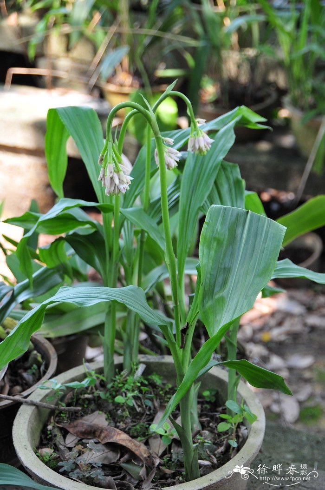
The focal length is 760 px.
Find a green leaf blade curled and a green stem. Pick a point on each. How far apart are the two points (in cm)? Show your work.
Green leaf blade curled: pixel (235, 262), depth ≈ 86.2 cm
Green stem: pixel (168, 237), depth ≈ 91.4 cm
Gap across the image ≈ 8.1 cm
Depth gap = 91.4 − 86.2 = 5.2 cm
Distance = √(gap across the image² + depth gap²) = √(8.1² + 5.2²) = 9.6 cm
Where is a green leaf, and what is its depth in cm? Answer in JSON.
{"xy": [199, 187], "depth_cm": 101.4}
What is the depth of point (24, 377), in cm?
115.1
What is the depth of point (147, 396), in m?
1.079
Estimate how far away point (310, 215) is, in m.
1.126
